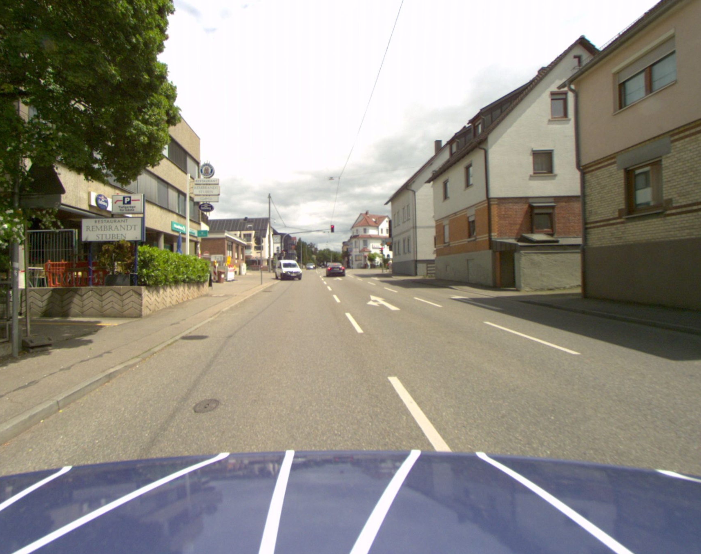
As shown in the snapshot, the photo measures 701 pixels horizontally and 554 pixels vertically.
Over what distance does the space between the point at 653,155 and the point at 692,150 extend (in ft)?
3.42

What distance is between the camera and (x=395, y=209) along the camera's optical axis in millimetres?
41737

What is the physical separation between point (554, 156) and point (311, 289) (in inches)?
558

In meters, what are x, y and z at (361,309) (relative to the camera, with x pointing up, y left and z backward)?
(-1.05, -0.23, -12.42)

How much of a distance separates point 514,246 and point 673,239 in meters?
7.43

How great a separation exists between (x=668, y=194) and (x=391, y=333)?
8328 millimetres

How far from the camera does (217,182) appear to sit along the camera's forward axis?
15834 millimetres

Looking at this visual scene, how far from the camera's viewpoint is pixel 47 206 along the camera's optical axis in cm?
488

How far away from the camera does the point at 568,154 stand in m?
20.5

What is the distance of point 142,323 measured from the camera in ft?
30.8

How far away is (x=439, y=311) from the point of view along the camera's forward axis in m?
11.6

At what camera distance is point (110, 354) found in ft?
20.0

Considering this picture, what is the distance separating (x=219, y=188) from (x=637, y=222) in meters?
14.6

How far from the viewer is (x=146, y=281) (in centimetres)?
986

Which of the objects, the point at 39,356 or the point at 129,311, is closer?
the point at 39,356

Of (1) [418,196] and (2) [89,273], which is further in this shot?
(1) [418,196]

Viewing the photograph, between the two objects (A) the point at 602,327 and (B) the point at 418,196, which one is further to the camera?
(B) the point at 418,196

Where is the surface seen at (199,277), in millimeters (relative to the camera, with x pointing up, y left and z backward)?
(-9, 6222, -14354)

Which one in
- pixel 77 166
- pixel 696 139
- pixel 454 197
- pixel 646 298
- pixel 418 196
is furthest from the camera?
pixel 418 196

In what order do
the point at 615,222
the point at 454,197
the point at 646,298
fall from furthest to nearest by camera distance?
the point at 454,197 > the point at 615,222 > the point at 646,298

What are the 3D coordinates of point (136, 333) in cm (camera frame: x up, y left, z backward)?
(-133, 504, -805)

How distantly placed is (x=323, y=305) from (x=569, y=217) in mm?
14392

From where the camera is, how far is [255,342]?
7.57 metres
